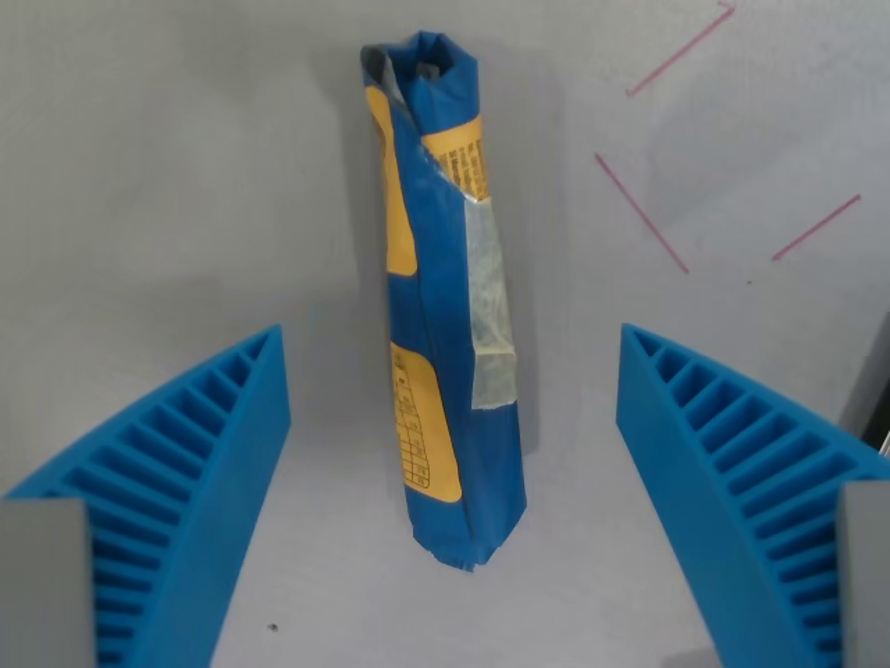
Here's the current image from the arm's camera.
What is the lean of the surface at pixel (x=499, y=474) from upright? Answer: 64 deg
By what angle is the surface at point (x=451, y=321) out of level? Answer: 12 deg
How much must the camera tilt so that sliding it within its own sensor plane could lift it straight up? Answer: 67 deg
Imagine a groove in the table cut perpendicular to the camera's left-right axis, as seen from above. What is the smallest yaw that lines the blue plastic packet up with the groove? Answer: 5 deg
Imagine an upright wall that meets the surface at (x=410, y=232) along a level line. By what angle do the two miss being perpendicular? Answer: 40 deg
